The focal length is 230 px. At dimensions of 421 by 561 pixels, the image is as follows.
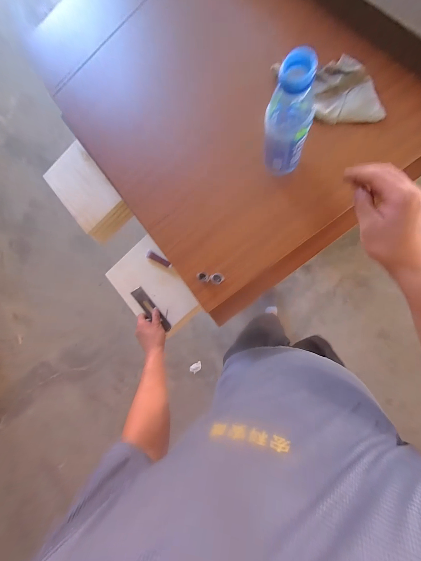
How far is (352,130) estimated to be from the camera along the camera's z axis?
431 mm

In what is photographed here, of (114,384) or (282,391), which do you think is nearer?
(282,391)

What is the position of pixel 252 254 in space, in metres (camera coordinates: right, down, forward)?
(0.088, -0.056, 0.480)

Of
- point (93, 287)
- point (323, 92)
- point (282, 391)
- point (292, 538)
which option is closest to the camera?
point (292, 538)

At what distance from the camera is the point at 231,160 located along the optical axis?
50.8 centimetres

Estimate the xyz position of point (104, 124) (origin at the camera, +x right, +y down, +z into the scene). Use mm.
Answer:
(-248, -365, 532)

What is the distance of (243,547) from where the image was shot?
0.159m

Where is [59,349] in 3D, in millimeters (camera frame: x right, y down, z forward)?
(-1073, 494, 1611)

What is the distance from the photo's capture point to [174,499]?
190 millimetres

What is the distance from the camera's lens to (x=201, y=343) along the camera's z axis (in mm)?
1475

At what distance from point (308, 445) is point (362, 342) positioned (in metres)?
1.357

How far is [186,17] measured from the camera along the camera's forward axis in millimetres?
489

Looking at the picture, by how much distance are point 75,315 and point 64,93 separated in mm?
1396

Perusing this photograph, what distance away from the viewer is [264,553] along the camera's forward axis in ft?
0.513

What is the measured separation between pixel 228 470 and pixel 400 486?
0.491ft

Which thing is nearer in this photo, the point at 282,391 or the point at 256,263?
the point at 282,391

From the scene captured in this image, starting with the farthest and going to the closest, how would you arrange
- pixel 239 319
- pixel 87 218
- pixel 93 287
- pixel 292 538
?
pixel 93 287 → pixel 239 319 → pixel 87 218 → pixel 292 538

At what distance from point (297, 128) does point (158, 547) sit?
46.5 centimetres

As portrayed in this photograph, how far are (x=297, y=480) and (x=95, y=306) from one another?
1.660m

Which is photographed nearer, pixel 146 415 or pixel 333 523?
pixel 333 523

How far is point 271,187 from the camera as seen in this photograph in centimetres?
47.6

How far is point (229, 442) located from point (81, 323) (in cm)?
164.2

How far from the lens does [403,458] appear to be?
22.7 cm
